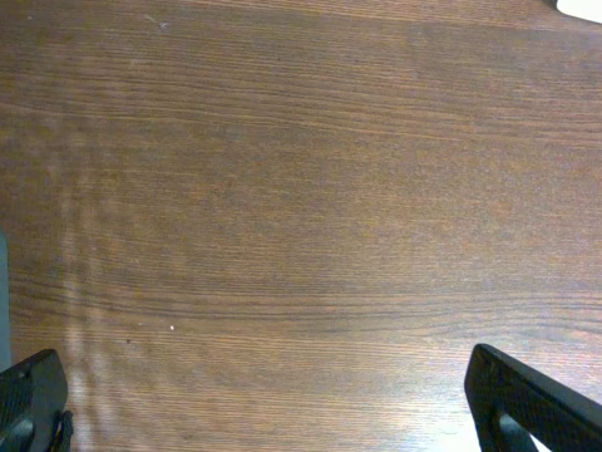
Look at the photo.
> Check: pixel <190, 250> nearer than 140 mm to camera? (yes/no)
No
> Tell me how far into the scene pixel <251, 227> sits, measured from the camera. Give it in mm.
341
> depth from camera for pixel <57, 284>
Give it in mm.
317
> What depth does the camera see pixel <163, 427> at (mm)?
321
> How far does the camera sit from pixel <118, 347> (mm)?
320
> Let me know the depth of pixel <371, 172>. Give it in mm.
357
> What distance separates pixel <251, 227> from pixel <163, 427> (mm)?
177
